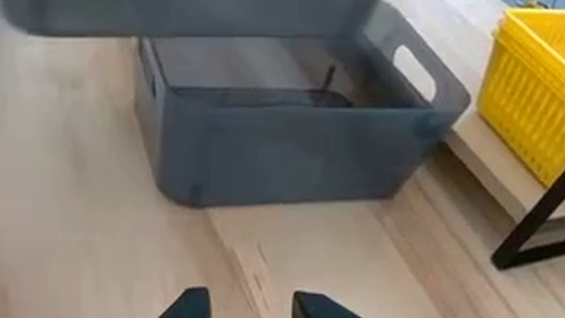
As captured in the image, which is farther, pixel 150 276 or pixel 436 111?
pixel 436 111

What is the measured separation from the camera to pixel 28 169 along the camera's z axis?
35.5 centimetres

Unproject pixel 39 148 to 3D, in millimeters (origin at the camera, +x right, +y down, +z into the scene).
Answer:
(-156, -7, 370)

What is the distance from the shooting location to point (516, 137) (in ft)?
1.38

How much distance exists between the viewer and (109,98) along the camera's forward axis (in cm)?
42.6

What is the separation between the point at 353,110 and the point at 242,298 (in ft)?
0.41

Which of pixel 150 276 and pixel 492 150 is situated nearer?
pixel 150 276

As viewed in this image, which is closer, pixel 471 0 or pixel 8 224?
pixel 8 224

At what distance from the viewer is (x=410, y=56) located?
0.47 meters

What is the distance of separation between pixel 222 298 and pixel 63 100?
191 millimetres

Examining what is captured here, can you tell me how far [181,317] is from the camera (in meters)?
0.09

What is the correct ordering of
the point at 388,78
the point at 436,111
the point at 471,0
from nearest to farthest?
the point at 436,111
the point at 388,78
the point at 471,0

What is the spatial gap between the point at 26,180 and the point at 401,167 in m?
0.24

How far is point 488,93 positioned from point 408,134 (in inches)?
3.54

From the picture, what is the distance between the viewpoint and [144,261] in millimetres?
328

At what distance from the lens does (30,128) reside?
0.38 m

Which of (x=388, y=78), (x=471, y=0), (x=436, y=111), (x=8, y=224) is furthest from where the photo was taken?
(x=471, y=0)

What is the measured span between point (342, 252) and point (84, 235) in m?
0.16

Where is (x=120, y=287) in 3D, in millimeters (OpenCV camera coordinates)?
(-87, 69, 310)

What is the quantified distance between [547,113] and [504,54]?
0.05 m

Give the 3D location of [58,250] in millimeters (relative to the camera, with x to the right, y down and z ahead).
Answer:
(-124, 50, 316)

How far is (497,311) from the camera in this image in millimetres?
377

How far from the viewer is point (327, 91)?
1.682ft
